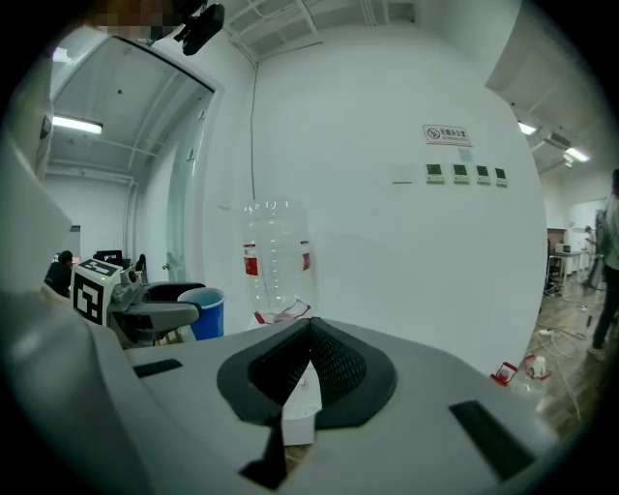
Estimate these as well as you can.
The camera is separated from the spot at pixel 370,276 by six hundred nine millimetres.
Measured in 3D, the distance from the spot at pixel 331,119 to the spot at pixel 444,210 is seven hundred nineteen millimetres.
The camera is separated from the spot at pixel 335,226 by six hundred sixty-one millimetres.
